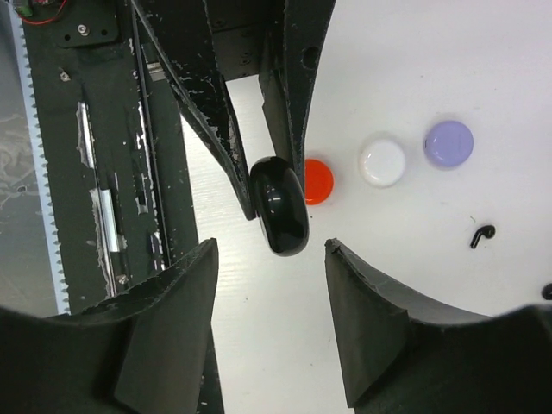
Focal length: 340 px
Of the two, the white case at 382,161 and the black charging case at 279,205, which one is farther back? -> white case
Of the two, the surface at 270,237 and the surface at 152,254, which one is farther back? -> surface at 152,254
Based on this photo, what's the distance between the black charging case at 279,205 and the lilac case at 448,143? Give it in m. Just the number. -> 0.276
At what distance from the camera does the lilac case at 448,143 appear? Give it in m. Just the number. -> 0.349
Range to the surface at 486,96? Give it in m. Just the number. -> 0.365
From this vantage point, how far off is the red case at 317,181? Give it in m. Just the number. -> 0.353
